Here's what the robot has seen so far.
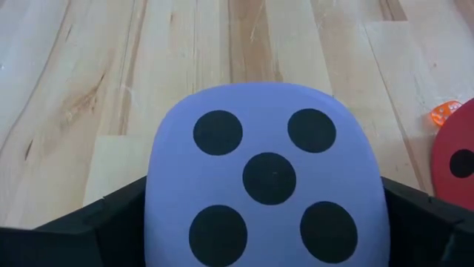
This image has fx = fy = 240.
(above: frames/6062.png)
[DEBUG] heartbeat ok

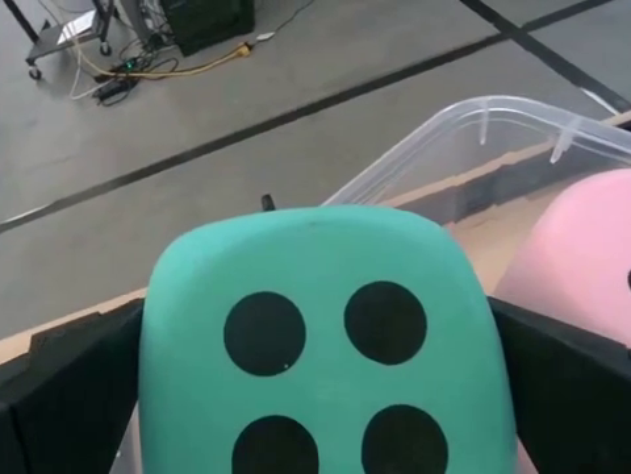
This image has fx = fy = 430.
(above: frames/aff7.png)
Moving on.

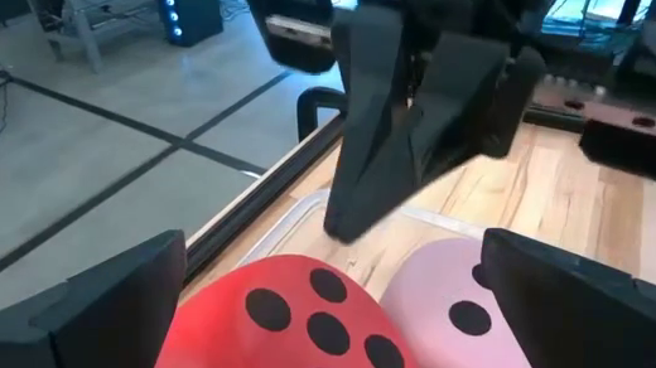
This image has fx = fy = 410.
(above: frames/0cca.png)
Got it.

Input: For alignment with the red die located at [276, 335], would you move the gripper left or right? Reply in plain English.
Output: Compared with the jaws, the red die located at [276, 335] is off to the left.
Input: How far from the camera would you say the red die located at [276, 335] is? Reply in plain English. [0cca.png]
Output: Seen from the camera, the red die located at [276, 335] lies at a depth of 13.1 centimeters.
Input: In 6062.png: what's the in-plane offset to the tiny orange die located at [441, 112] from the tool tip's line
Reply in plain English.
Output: Lining up the fingers on the tiny orange die located at [441, 112] means moving them 13.9 centimeters to the right and 1.2 centimeters up.
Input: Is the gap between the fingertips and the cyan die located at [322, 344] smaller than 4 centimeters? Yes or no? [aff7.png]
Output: yes
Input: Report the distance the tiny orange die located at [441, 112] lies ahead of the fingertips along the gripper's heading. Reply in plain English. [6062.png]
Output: The forward distance from the fingertips along the gripper's axis to the tiny orange die located at [441, 112] is 7.3 centimeters.
